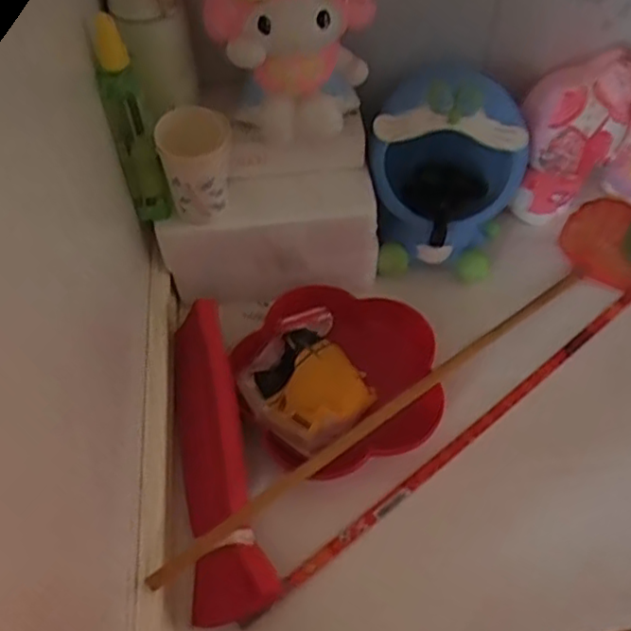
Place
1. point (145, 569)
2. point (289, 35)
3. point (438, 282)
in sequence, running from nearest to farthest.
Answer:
point (145, 569)
point (289, 35)
point (438, 282)

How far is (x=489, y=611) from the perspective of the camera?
2.066 ft

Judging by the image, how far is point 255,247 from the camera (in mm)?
679

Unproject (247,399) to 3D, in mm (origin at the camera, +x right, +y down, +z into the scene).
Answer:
(-67, 83, 677)

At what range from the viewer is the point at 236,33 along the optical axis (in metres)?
0.614

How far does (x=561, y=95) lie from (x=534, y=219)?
170 millimetres

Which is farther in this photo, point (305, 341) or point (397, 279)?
point (397, 279)

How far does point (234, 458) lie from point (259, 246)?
207 mm

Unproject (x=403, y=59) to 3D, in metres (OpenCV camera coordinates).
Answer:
(0.115, -0.334, 0.879)

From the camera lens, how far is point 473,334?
785mm

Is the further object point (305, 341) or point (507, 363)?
point (507, 363)

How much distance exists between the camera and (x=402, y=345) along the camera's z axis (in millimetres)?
713

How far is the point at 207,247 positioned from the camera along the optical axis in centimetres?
70.3

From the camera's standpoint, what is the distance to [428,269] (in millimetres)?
766

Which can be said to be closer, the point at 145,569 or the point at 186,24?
the point at 145,569

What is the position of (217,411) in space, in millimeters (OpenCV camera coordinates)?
(-92, 89, 640)

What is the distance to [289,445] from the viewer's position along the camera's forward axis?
634 mm

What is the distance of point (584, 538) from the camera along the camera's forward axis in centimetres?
63.3

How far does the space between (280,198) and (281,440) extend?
0.833 feet

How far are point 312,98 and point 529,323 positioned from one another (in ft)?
1.103

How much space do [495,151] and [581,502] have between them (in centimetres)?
35.6

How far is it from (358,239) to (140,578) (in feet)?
1.297

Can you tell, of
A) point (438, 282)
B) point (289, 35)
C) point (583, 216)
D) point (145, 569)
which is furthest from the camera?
point (583, 216)
